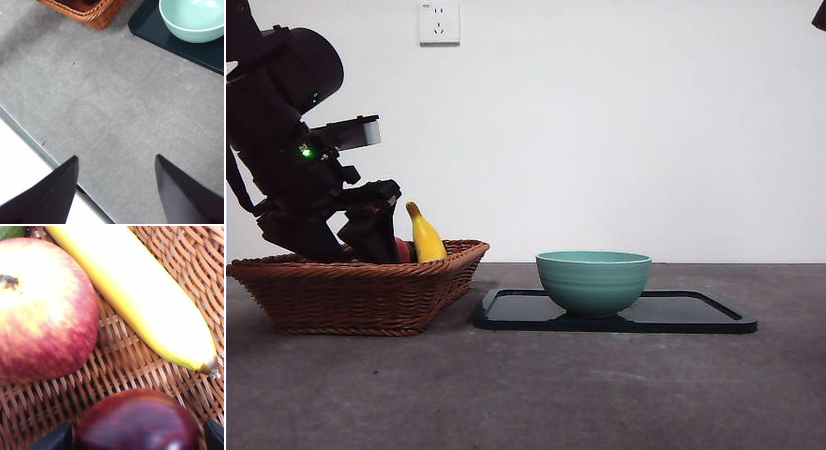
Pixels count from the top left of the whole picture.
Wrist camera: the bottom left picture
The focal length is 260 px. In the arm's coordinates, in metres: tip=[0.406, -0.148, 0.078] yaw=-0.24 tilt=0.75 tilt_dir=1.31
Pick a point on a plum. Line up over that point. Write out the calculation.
Plum: at (138, 447)
Where the gripper would land: (141, 427)
Offset right in the image ≈ -0.002 m
Offset up in the image ≈ -0.011 m
Image right, in the arm's axes = (cos(yaw), sin(yaw)) = (cos(-0.24), sin(-0.24)) = (0.971, -0.238)
Image up, in the arm's axes = (-sin(yaw), cos(yaw)) = (0.238, 0.971)
Move = offset right · image right + offset up · image up = -0.002 · (0.971, -0.238) + (-0.011) · (0.238, 0.971) = (-0.005, -0.010) m
Goal = tip + move = (0.406, -0.148) + (-0.005, -0.010) = (0.401, -0.158) m
Length of the move = √((-0.005)² + (-0.010)²) = 0.011 m
Already lined up (within 0.02 m)? 0.011 < 0.02, so yes
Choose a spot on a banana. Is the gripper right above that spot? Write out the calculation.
Banana: at (141, 301)
Where the gripper would land: (141, 427)
Offset right in the image ≈ 0.000 m
Offset up in the image ≈ 0.069 m
Image right, in the arm's axes = (cos(yaw), sin(yaw)) = (cos(-0.24), sin(-0.24)) = (0.971, -0.238)
Image up, in the arm's axes = (-sin(yaw), cos(yaw)) = (0.238, 0.971)
Move = offset right · image right + offset up · image up = 0.000 · (0.971, -0.238) + 0.069 · (0.238, 0.971) = (0.016, 0.067) m
Goal = tip + move = (0.406, -0.148) + (0.016, 0.067) = (0.422, -0.081) m
Length of the move = √(0.016² + 0.067²) = 0.069 m
Lined up (within 0.02 m)? 0.069 ≥ 0.02, so no
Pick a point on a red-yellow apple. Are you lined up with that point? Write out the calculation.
Red-yellow apple: at (22, 307)
Where the gripper would land: (141, 427)
Offset right in the image ≈ -0.050 m
Offset up in the image ≈ 0.045 m
Image right, in the arm's axes = (cos(yaw), sin(yaw)) = (cos(-0.24), sin(-0.24)) = (0.971, -0.238)
Image up, in the arm's axes = (-sin(yaw), cos(yaw)) = (0.238, 0.971)
Move = offset right · image right + offset up · image up = -0.050 · (0.971, -0.238) + 0.045 · (0.238, 0.971) = (-0.038, 0.056) m
Goal = tip + move = (0.406, -0.148) + (-0.038, 0.056) = (0.368, -0.092) m
Length of the move = √((-0.038)² + 0.056²) = 0.068 m
Lined up (within 0.02 m)? 0.068 ≥ 0.02, so no
